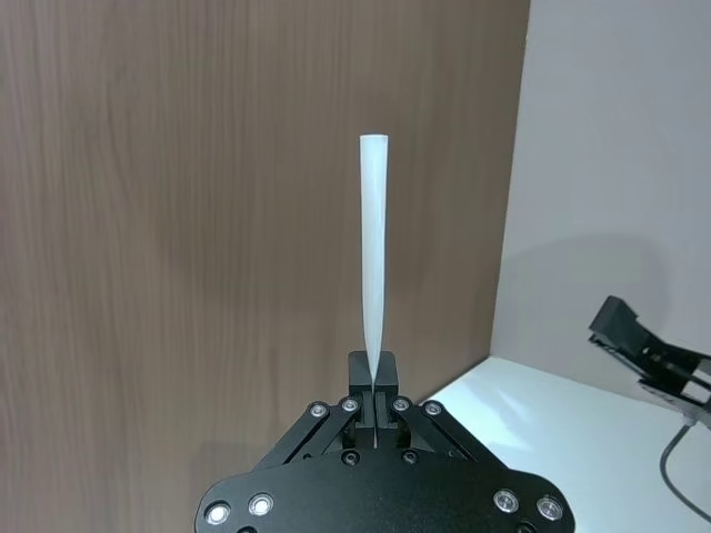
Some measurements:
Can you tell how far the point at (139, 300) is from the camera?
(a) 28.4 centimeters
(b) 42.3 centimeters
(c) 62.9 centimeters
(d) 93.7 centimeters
a

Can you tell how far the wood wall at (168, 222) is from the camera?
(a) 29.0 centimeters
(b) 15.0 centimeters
a

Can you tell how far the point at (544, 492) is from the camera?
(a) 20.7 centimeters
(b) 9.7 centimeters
b

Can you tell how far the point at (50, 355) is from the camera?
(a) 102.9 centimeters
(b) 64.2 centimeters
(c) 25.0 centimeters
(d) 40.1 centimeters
c

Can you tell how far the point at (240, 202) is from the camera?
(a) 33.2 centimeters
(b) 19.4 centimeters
a

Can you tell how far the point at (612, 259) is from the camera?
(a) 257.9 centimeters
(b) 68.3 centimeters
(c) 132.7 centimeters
b

